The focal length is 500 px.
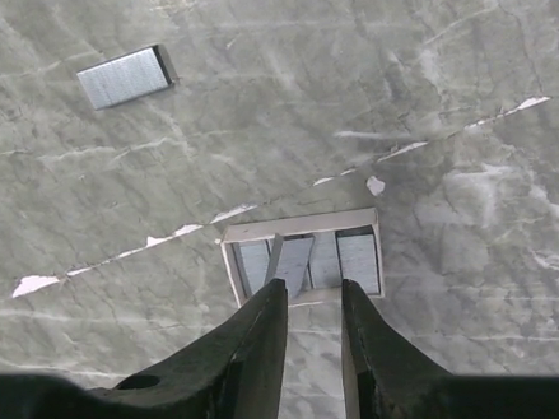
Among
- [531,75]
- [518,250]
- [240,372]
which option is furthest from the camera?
[518,250]

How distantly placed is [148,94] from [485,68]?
0.11 m

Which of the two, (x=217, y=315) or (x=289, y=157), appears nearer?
(x=289, y=157)

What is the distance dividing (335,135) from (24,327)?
0.15 metres

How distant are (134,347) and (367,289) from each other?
10.4cm

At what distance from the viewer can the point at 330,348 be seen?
20.4 centimetres

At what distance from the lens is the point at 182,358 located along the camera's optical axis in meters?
0.09

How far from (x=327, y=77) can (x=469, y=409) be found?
139 mm

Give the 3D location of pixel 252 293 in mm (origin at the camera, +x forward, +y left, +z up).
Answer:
(188, 10, -31)

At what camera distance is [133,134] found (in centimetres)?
17.5

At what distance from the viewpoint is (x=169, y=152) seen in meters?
0.18

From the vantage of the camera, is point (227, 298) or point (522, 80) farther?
point (227, 298)

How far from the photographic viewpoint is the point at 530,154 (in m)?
0.16

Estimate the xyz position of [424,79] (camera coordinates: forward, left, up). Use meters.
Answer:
(0.155, -0.045, 0.041)

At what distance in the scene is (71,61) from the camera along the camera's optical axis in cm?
16.7

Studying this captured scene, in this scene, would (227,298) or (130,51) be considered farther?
(227,298)

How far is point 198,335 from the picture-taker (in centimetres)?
20.8

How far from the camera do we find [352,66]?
156 millimetres

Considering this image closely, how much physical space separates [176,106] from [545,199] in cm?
12.9

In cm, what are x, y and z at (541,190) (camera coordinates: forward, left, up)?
(16.5, -9.0, 0.7)

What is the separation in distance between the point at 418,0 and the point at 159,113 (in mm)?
89

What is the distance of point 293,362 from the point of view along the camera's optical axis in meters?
0.21

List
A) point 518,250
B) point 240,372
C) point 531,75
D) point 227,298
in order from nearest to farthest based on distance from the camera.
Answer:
point 240,372 → point 531,75 → point 518,250 → point 227,298
